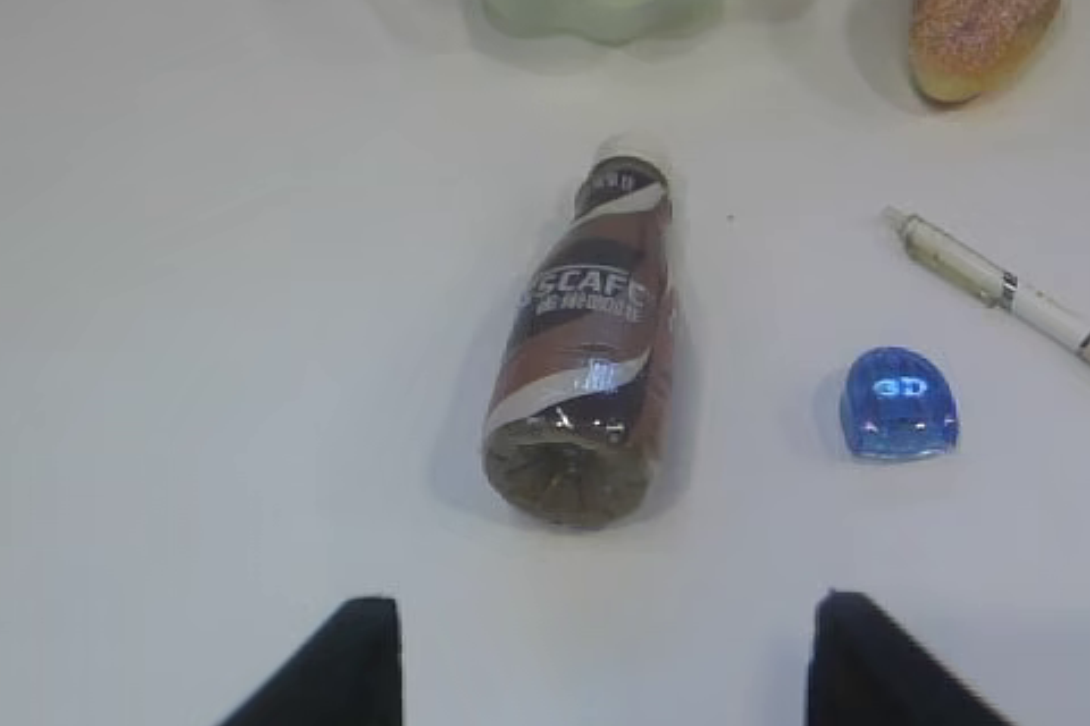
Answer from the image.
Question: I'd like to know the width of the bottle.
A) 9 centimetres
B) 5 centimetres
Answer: B) 5 centimetres

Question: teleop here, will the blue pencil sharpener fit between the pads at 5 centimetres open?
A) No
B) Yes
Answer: B) Yes

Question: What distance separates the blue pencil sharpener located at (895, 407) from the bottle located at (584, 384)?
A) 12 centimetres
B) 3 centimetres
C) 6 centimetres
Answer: A) 12 centimetres

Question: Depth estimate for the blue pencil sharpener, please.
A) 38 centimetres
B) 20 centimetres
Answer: A) 38 centimetres

